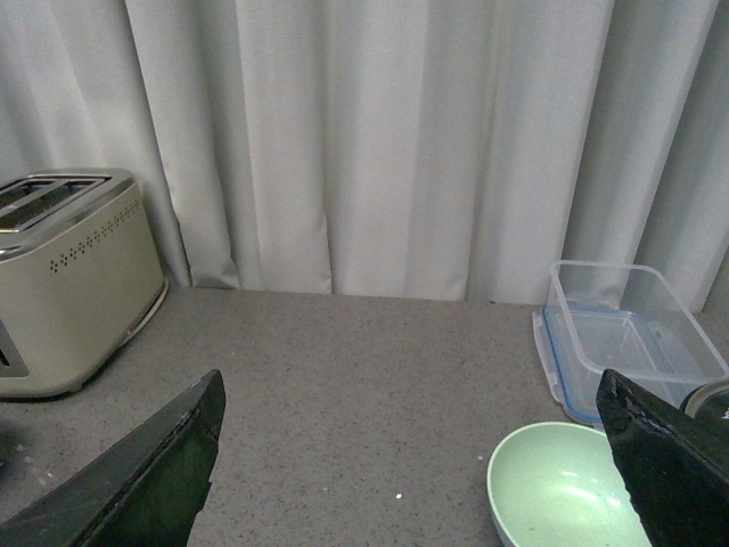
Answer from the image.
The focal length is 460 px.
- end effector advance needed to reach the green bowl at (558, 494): 16.0 cm
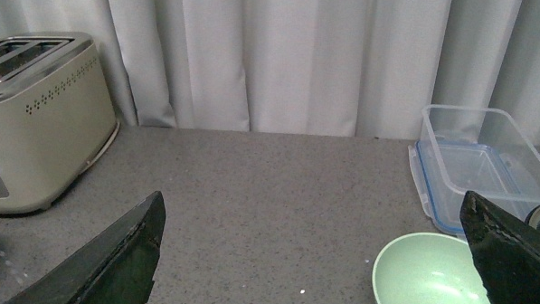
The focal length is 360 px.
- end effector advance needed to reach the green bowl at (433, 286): 16.4 cm
